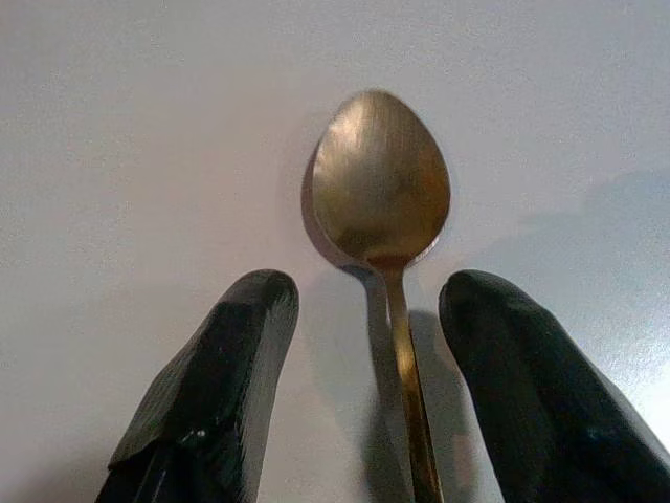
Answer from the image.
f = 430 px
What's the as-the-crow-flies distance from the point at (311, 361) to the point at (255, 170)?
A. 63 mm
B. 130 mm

A

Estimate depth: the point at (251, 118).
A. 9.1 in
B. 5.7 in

B

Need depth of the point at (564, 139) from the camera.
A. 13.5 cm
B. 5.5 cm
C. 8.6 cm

A

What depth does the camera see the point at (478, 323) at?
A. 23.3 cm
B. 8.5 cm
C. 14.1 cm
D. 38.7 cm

B

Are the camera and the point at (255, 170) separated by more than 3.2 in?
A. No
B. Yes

B

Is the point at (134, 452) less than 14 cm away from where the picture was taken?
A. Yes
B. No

A

